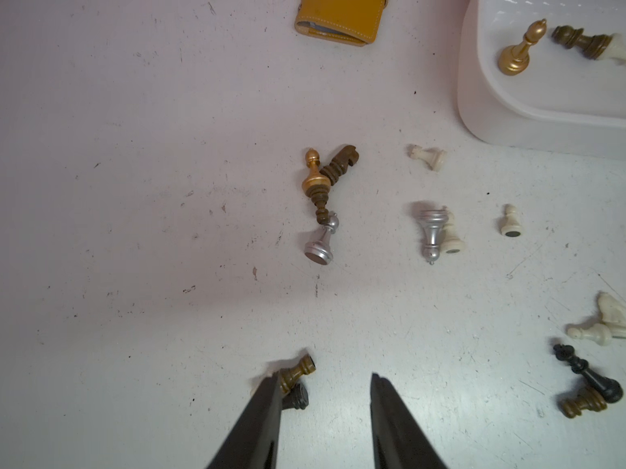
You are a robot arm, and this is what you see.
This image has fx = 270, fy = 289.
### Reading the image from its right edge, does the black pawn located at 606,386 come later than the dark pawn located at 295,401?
no

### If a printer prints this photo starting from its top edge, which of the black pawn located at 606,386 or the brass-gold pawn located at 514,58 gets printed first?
the brass-gold pawn

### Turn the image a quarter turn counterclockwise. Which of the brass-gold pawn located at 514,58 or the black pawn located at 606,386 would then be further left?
the brass-gold pawn

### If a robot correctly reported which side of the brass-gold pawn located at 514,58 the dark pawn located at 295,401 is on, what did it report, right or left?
left

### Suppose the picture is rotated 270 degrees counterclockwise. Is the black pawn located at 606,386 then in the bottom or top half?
bottom

